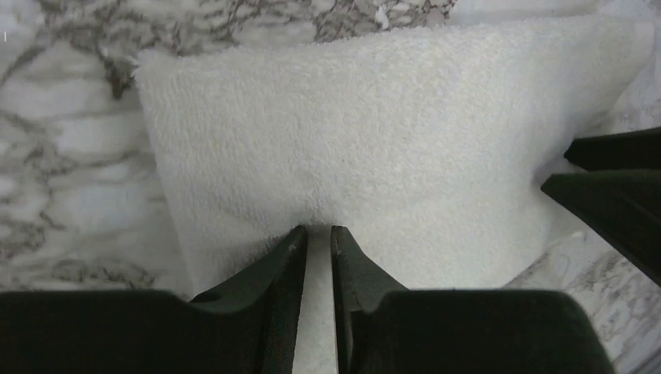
Query: Work out which of the spot at pixel <422, 146> and the spot at pixel <156, 64> is closer to the camera.
Result: the spot at pixel <156, 64>
Query: depth check: the spot at pixel <571, 322> beyond the spot at pixel <398, 138>? Write 1 for yes and 0 for no.
Result: 0
Query: Quick one: how much further out is the spot at pixel <182, 165> than the spot at pixel <37, 68>?
Result: 0.026 m
Query: Say how far the spot at pixel <556, 29> is from the spot at pixel <398, 138>.
Result: 0.131 m
Query: Need depth of the spot at pixel <556, 29> from the camera.
Result: 0.202 m
Query: Please estimate how far the spot at pixel <156, 64> lies from the spot at pixel <182, 165>.
Result: 0.035 m
Query: What's the distance between the spot at pixel <37, 68> and the spot at pixel <422, 146>?
Result: 0.151 m
